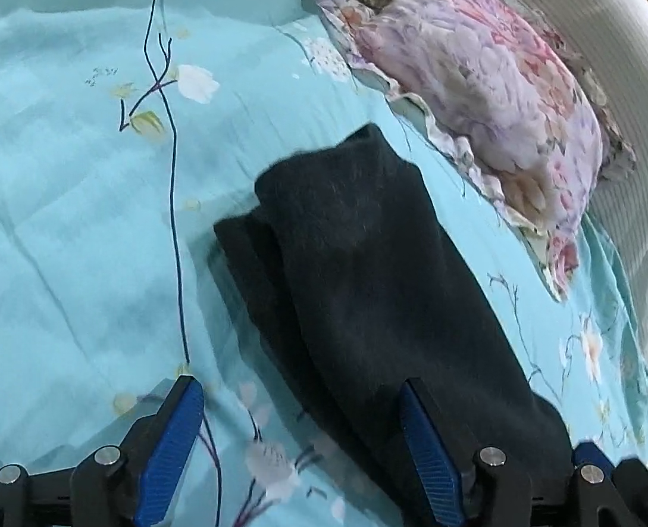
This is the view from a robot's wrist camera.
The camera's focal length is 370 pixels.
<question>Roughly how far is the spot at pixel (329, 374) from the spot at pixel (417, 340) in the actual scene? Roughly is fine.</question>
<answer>5 cm</answer>
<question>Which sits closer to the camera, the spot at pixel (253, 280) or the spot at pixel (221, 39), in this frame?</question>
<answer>the spot at pixel (253, 280)</answer>
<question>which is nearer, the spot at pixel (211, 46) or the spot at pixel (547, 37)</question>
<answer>the spot at pixel (211, 46)</answer>
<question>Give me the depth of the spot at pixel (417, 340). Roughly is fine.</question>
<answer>15 cm</answer>
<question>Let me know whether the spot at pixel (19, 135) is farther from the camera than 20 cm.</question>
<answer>no</answer>
